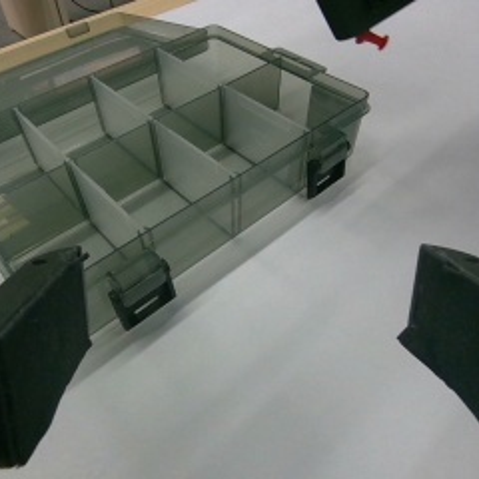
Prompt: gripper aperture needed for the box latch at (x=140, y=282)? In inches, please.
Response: 1.0 inches.

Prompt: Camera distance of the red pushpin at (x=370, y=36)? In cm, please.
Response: 19.1 centimeters.

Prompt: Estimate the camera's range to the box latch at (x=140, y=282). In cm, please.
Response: 17.3 centimeters.

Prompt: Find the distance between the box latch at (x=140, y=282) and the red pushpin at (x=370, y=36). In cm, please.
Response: 14.6 centimeters.

